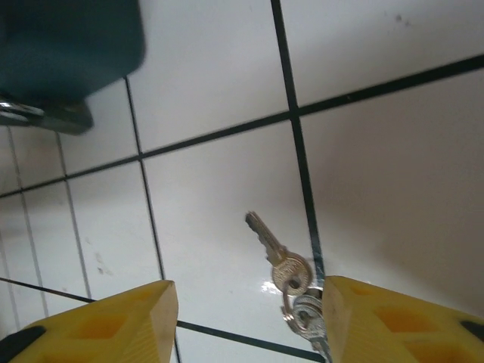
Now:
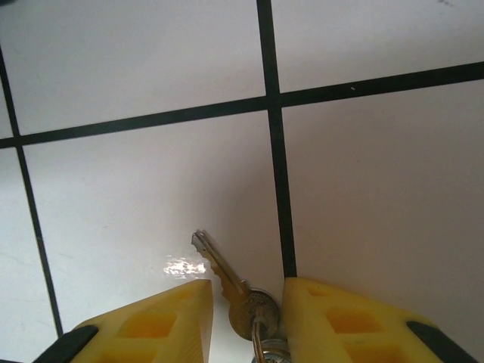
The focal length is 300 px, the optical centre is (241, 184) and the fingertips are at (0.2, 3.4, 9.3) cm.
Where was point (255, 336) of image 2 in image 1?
[290, 291]
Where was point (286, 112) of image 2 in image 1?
[303, 120]
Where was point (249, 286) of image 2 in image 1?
[286, 252]
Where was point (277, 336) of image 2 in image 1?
[310, 294]
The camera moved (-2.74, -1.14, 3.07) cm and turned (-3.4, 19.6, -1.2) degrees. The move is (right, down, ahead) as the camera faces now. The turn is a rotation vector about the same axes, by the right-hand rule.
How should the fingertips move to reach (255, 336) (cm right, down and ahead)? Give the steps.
In image 1: (290, 291)
Lens distortion: small
Without the rotation = (290, 291) rotated by (3.4, -19.6, 1.2) degrees = (184, 272)
Disparity in x = 184 - 255 = -71 px
Pixels from centre = 184 - 241 = -57 px
Depth = (focal length * move right - pixels from centre * move ahead) / disparity = (300 * (-2.74) - (-57) * 3.07) / (-71) = (-822 - (-174.99)) / (-71) = -647.01 / (-71) = 9.1 cm
Right of the camera = (x - centre x) * depth / focal length = (255 - 241) * 9.1 / 300 = 0.4 cm
Down from the camera = (y - centre y) * depth / focal length = (336 - 184) * 9.1 / 300 = 4.6 cm
From the fingertips = (right, down, depth) - fingertips = (0.4, 4.6, 9.1) - (0.2, 3.4, 9.3) = (0.2, 1.2, -0.2) cm
Between the fingers? yes
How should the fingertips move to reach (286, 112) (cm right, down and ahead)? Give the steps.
In image 1: (303, 120)
Lens distortion: small
Without the rotation = (303, 120) rotated by (3.4, -19.6, 1.2) degrees = (201, 102)
Disparity in x = 201 - 286 = -85 px
Pixels from centre = 201 - 241 = -40 px
Depth = (focal length * move right - pixels from centre * move ahead) / disparity = (300 * (-2.74) - (-40) * 3.07) / (-85) = (-822 - (-122.8)) / (-85) = -699.2 / (-85) = 8.2 cm
Right of the camera = (x - centre x) * depth / focal length = (286 - 241) * 8.2 / 300 = 1.2 cm
Down from the camera = (y - centre y) * depth / focal length = (112 - 184) * 8.2 / 300 = -2.0 cm
From the fingertips = (right, down, depth) - fingertips = (1.2, -2.0, 8.2) - (0.2, 3.4, 9.3) = (1.0, -5.4, -1.1) cm
Between the fingers? no
